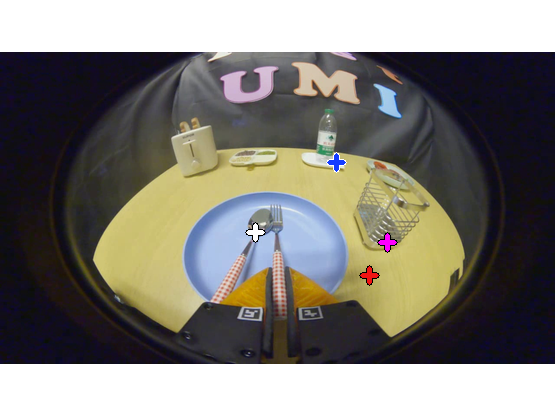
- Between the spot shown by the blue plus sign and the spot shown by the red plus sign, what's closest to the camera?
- the spot shown by the red plus sign
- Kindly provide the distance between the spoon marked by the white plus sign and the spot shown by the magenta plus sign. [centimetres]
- 20.0 centimeters
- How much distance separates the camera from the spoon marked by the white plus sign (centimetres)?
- 19.6 centimeters
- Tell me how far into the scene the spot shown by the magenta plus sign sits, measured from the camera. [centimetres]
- 16.7 centimeters
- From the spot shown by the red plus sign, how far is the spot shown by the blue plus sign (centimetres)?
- 43.2 centimeters
